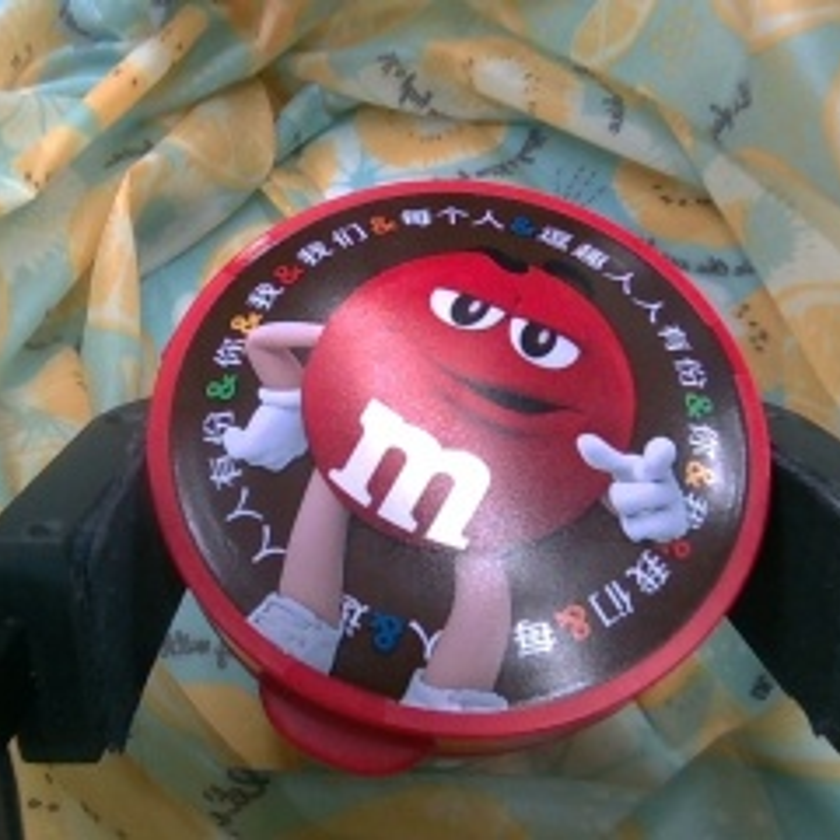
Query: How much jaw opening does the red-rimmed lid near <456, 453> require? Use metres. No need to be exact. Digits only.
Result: 0.06
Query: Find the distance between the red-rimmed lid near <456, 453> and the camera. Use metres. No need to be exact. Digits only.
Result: 0.08
